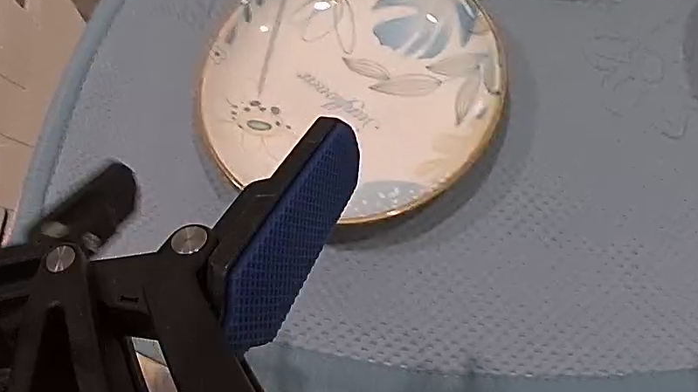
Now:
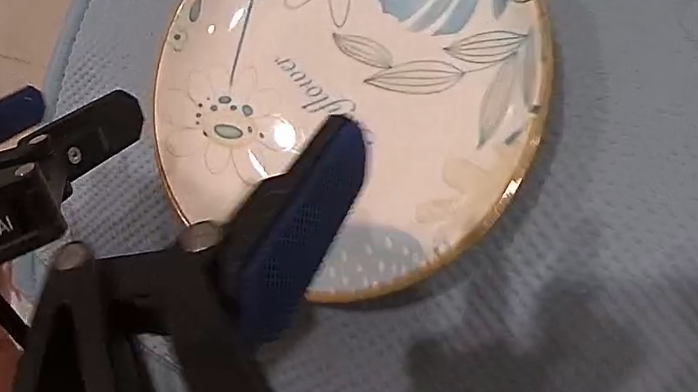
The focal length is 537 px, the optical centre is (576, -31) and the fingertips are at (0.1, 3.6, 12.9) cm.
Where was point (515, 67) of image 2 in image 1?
[479, 75]
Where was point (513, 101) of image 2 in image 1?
[479, 95]
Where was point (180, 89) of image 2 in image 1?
[219, 94]
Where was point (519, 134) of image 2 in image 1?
[486, 110]
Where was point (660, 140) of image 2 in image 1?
[575, 122]
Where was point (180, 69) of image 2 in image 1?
[219, 79]
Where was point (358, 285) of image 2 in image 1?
[381, 211]
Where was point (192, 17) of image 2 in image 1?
[228, 42]
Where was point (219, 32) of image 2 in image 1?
[249, 55]
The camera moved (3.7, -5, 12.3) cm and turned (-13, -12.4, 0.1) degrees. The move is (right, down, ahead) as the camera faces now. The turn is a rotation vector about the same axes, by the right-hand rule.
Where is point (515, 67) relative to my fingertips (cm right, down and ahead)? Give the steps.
Match in image 1: (479, 75)
Lens distortion: small
Without the rotation = (479, 75) rotated by (13, 12.4, -0.1) degrees = (598, -49)
Parallax in y = -49 - 67 = -116 px
Pixels from centre = -49 - (-31) = -18 px
Depth = (focal length × move down - pixels from centre × move ahead) / parallax = (537 × (-5) - (-18) × 12.3) / (-116) = (-2685 - (-221.4)) / (-116) = -2463.6 / (-116) = 21.2 cm
Right of the camera = (x - centre x) × depth / focal length = (515 - 576) × 21.2 / 537 = -2.4 cm
Down from the camera = (y - centre y) × depth / focal length = (67 - (-31)) × 21.2 / 537 = 3.9 cm
Offset = (right, down, depth) - fingertips = (-2.4, 3.9, 21.2) - (0.1, 3.6, 12.9) = (-2.5, 0.3, 8.3) cm
Between the fingers? no
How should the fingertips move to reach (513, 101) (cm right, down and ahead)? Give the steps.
Match in image 1: (479, 95)
Lens distortion: small
Without the rotation = (479, 95) rotated by (13, 12.4, -0.1) degrees = (598, -30)
Parallax in y = -30 - 101 = -131 px
Pixels from centre = -30 - (-31) = 1 px
Depth = (focal length × move down - pixels from centre × move ahead) / parallax = (537 × (-5) - 1 × 12.3) / (-131) = (-2685 - 12.3) / (-131) = -2697.3 / (-131) = 20.6 cm
Right of the camera ≈ -2.5 cm
Down from the camera ≈ 5.2 cm
Offset = (right, down, depth) - fingertips = (-2.5, 5.2, 20.6) - (0.1, 3.6, 12.9) = (-2.6, 1.6, 7.7) cm
Between the fingers? no
